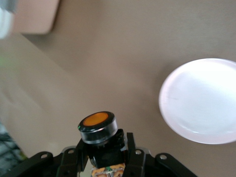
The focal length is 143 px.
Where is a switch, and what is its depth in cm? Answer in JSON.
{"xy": [98, 129], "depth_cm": 11.9}
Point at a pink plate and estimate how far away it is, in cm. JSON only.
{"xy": [201, 100], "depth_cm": 30.8}
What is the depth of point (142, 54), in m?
0.344
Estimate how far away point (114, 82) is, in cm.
39.6
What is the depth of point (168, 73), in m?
0.327
